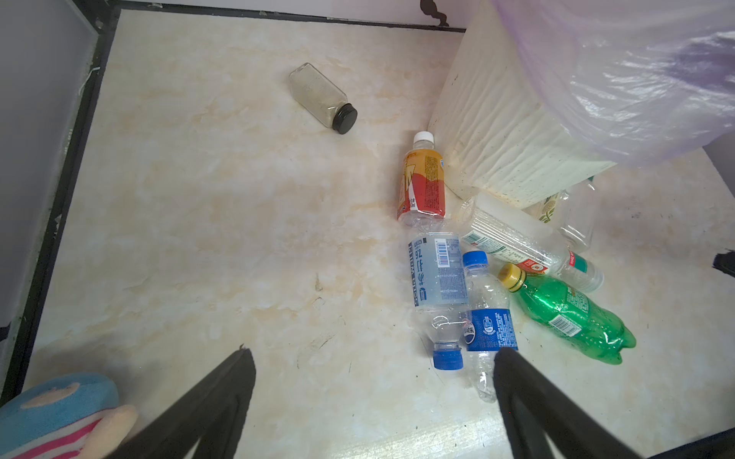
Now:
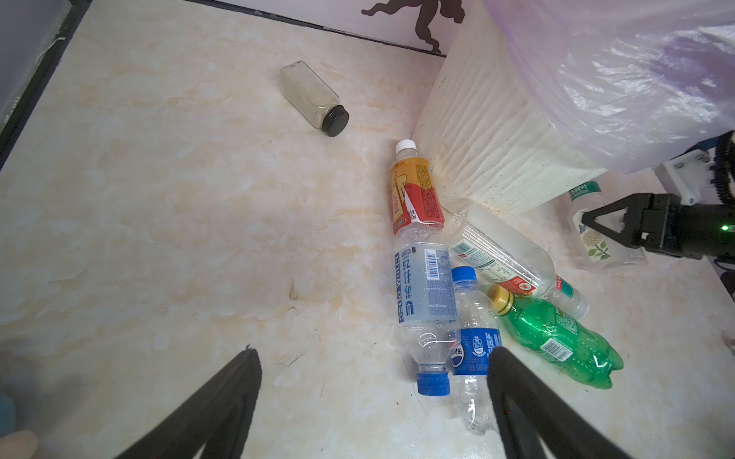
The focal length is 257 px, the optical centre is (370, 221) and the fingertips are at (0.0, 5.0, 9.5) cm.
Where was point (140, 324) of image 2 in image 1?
[197, 319]
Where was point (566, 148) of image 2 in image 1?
[581, 145]
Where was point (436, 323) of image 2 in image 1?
[448, 306]
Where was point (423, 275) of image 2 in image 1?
[435, 263]
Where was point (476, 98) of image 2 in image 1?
[489, 99]
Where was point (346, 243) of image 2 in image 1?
[363, 236]
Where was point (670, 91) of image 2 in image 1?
[690, 90]
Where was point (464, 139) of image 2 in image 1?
[479, 137]
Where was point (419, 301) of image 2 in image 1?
[432, 288]
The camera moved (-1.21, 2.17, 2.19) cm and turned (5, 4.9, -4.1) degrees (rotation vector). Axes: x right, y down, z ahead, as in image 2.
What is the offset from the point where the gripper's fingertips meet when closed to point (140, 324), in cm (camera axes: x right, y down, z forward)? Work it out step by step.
Match in image 1: (197, 319)
Lens distortion: small, but non-square pixels can throw off triangulation
Depth by eye ≈ 23.9 cm
Right of the camera ≈ -21.4 cm
Down from the camera ≈ 9.0 cm
Offset = (right, down, depth) - fingertips = (-21.4, 9.0, 23.9) - (0.0, 5.0, 9.5) = (-21.4, 4.0, 14.4) cm
Is that point where the fingertips would close? no
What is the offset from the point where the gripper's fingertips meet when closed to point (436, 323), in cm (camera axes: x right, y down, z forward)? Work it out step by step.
Match in image 1: (448, 306)
Lens distortion: small
With the camera's turn undone = (448, 306) rotated by (-5, -4.9, 4.1) degrees = (420, 334)
Disparity in x = 420 - 436 = -16 px
Pixels from centre = 420 - 370 = 50 px
Depth = (focal length × move right - pixels from centre × move ahead) / disparity = (257 × (-1.21) - 50 × 2.19) / (-16) = (-310.97 - 109.5) / (-16) = -420.47 / (-16) = 26.3 cm
Right of the camera ≈ 6.8 cm
Down from the camera ≈ 9.8 cm
Offset = (right, down, depth) - fingertips = (6.8, 9.8, 26.3) - (0.0, 5.0, 9.5) = (6.8, 4.8, 16.8) cm
Is that point where the fingertips would close? no
